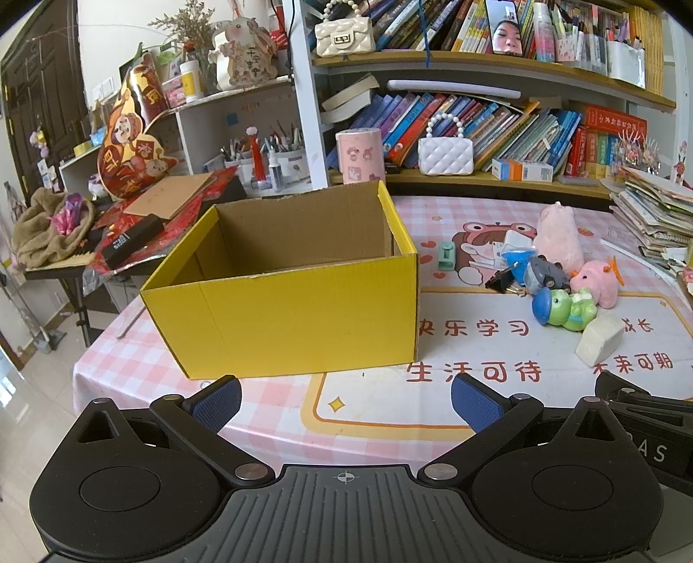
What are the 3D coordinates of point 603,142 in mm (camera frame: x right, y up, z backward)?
(701, 431, -602)

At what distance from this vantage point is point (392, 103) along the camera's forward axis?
667 mm

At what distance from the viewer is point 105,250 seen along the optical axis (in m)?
0.582

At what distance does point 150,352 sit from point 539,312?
474 mm

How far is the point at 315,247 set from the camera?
0.482 metres

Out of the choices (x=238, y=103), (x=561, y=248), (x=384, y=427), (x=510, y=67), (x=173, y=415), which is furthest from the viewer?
(x=238, y=103)

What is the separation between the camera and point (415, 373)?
11.87 inches

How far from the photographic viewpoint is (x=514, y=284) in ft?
1.297

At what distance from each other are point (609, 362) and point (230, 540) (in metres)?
0.381

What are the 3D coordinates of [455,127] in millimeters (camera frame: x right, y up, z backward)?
(251, 401, -650)

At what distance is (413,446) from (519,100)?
31.82 inches

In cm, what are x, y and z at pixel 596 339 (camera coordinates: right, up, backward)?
(24.8, -4.0, -25.2)

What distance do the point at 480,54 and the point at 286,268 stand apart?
1.970 ft

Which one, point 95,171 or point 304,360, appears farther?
point 95,171

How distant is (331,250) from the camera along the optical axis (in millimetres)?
488

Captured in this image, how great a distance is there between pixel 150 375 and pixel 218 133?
35.53 inches

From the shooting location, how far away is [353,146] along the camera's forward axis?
0.562 metres

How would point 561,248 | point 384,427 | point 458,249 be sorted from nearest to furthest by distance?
1. point 384,427
2. point 561,248
3. point 458,249

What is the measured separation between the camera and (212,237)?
41.0 cm

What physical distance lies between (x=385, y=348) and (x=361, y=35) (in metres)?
0.637

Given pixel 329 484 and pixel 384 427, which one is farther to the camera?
pixel 384 427

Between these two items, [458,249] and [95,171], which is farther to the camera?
[95,171]

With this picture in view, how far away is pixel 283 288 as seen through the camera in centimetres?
26.1
